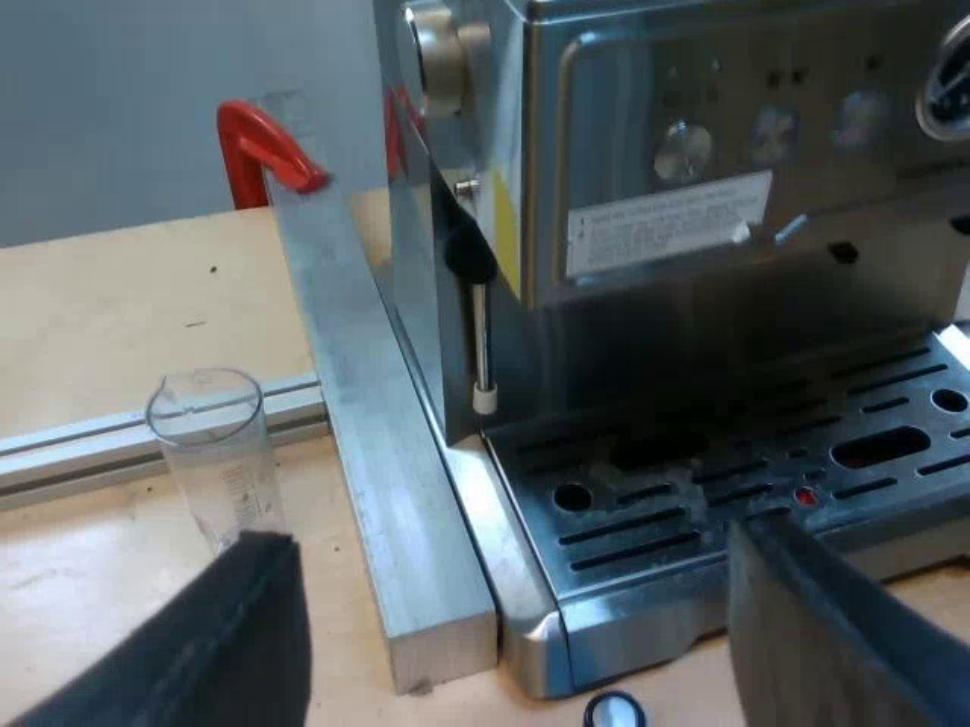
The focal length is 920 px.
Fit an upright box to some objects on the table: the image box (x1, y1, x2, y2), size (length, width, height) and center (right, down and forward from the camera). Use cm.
- metal bar: [267, 179, 499, 692]; [39.4, 5.5, 5.2]; [-7.7, 1.6, 57.1] cm

